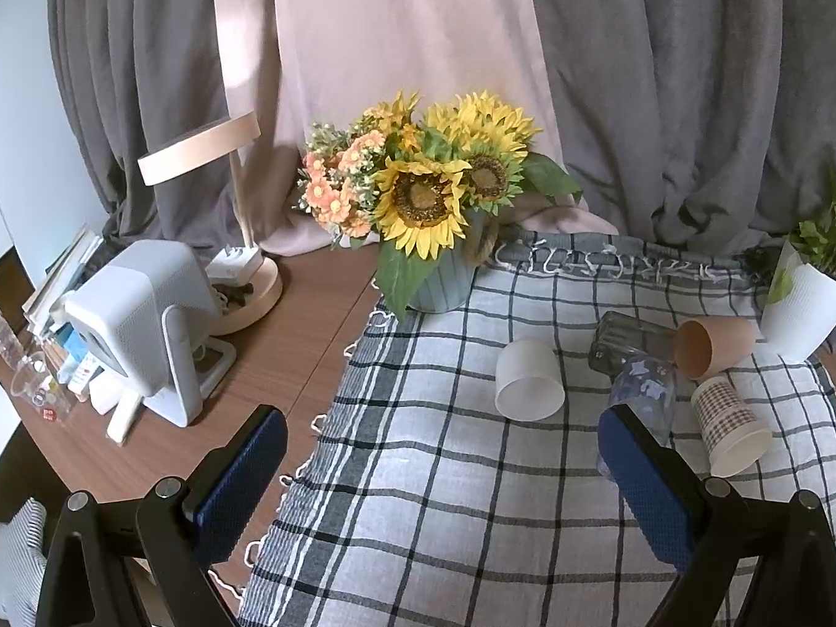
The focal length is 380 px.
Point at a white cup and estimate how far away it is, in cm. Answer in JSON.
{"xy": [530, 391], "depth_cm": 34.4}
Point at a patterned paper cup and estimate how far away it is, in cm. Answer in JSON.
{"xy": [735, 439], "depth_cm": 25.3}
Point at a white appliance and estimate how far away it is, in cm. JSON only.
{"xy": [146, 313], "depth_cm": 29.5}
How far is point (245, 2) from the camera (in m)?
0.39
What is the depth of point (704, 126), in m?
0.40
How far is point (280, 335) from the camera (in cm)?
49.3
